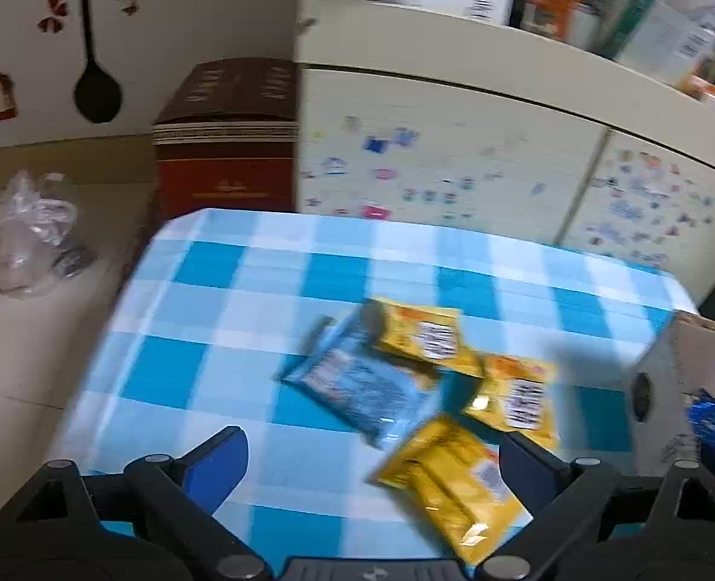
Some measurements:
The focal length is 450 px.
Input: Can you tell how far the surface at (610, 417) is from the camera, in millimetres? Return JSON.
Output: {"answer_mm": 292}
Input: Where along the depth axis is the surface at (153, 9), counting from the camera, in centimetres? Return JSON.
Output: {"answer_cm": 66.3}
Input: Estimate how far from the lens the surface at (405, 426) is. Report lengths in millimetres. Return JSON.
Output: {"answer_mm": 274}
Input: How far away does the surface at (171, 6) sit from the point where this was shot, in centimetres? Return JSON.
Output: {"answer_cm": 66.3}
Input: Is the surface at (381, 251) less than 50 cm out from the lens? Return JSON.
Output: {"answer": true}
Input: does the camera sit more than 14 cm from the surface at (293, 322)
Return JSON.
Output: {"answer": true}
